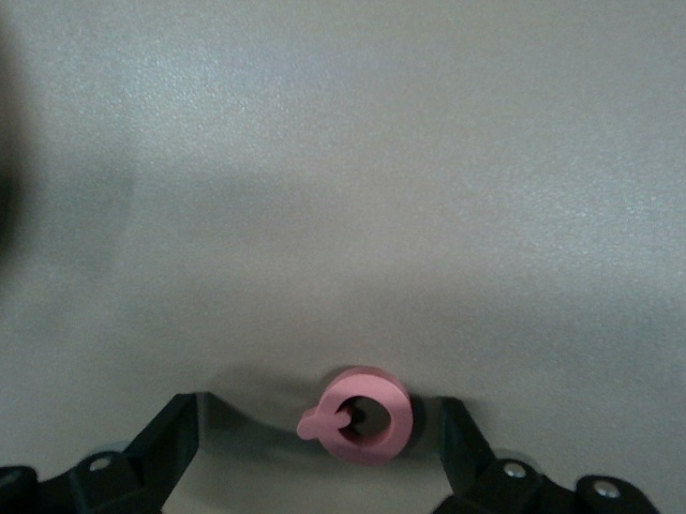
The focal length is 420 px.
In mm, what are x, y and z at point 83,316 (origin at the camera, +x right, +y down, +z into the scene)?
(-93, 19, 145)

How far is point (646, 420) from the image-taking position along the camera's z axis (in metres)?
0.137

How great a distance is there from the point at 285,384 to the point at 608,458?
11.3 cm

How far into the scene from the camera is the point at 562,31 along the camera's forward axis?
124 mm

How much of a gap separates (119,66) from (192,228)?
0.187ft

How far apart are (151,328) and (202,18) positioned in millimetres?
104

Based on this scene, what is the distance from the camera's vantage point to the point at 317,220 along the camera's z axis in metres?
0.136

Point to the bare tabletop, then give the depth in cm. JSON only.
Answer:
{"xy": [343, 192], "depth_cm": 13.4}

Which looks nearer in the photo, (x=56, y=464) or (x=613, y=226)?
(x=613, y=226)

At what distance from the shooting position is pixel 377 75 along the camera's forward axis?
0.129 metres

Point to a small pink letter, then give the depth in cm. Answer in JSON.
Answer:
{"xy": [358, 417], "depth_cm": 14.3}

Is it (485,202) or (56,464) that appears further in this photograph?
(56,464)

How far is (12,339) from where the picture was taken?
5.83 inches

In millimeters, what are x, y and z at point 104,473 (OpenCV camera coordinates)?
(-59, 52, 101)

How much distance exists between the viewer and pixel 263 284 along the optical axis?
140 millimetres

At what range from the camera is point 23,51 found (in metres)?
0.135

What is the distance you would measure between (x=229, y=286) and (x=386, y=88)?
0.082m

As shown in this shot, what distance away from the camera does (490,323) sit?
5.38 inches
